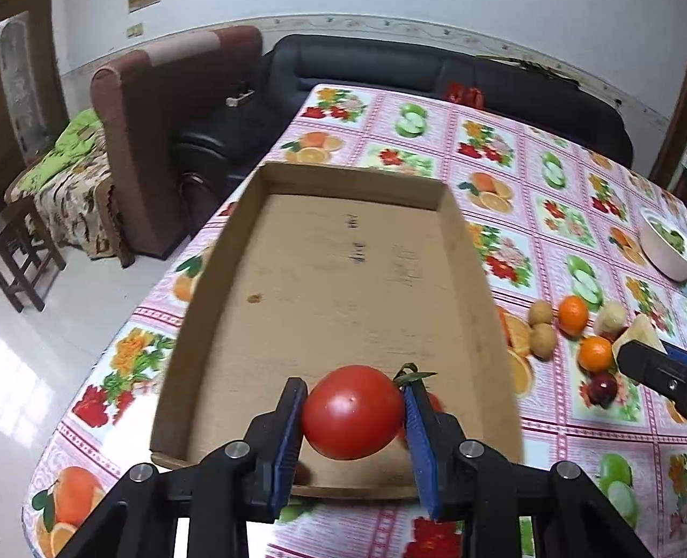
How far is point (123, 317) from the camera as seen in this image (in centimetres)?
116.7

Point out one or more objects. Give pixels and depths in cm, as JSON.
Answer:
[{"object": "brown armchair", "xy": [155, 111], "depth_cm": 99.8}, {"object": "large red tomato", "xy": [351, 412], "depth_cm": 9.4}, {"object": "shallow cardboard tray", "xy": [338, 293], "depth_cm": 26.4}, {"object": "black sofa", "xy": [424, 73], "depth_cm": 123.1}]

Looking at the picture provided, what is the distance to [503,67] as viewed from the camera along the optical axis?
46.51 inches

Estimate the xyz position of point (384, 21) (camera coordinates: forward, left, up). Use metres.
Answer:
(1.285, -0.191, 1.304)

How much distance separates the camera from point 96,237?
131.5 centimetres

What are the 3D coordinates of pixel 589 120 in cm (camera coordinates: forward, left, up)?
(111.0, -114.0, 77.8)

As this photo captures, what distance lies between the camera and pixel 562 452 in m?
0.179

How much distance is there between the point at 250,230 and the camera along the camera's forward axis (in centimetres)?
31.1

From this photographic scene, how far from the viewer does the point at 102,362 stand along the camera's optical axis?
0.672 ft

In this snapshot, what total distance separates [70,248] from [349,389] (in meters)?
2.125

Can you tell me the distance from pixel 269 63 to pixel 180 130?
1.904 ft

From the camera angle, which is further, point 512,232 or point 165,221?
point 165,221

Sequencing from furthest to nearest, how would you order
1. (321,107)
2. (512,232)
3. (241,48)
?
(241,48)
(321,107)
(512,232)

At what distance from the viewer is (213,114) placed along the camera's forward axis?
1.244 metres

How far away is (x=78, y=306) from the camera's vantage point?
3.891ft

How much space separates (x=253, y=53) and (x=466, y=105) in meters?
1.111

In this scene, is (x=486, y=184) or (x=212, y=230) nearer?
(x=212, y=230)

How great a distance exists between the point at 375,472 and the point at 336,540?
4.8 cm
